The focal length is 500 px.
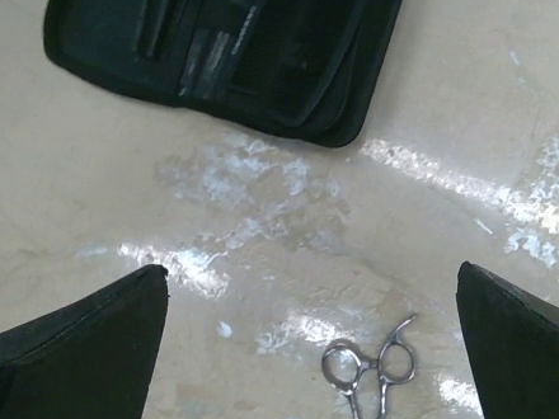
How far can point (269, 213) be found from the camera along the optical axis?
30.7cm

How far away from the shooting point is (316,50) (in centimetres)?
27.8

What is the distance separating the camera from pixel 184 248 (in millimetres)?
318

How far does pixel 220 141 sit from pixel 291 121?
5.7 cm

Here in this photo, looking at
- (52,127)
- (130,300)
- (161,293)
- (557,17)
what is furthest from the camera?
(52,127)

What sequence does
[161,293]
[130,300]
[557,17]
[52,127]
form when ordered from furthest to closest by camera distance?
[52,127] → [557,17] → [161,293] → [130,300]

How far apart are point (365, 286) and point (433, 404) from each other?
81mm

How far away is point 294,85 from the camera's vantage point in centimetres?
27.9

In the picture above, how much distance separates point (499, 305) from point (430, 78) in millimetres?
208

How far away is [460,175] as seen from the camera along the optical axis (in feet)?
0.933

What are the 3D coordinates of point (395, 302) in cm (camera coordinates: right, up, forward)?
(6.9, -5.5, 29.2)

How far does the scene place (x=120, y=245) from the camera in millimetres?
327

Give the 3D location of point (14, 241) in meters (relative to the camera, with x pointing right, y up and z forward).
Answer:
(-0.175, -0.022, 0.342)

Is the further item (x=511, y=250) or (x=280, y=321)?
(x=280, y=321)

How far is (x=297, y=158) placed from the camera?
0.304 m

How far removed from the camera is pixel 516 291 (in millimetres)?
114

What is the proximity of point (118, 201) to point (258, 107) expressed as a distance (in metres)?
0.111

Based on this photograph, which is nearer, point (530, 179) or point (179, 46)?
point (530, 179)

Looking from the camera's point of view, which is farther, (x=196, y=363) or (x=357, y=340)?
(x=196, y=363)

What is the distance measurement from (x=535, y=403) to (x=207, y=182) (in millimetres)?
248

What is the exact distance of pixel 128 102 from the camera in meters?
0.325

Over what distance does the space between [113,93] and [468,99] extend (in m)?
0.220

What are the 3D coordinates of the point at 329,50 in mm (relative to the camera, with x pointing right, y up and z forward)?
(28, 88, 275)
